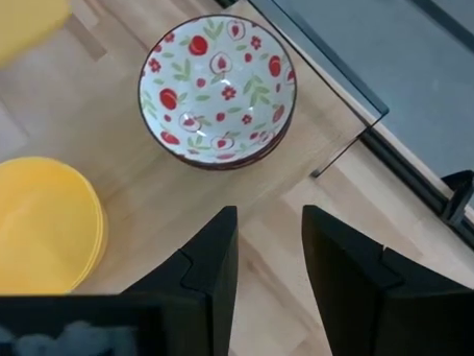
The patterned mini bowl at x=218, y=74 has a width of twelve centimetres.
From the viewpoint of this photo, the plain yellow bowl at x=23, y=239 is twenty-nine centimetres away.
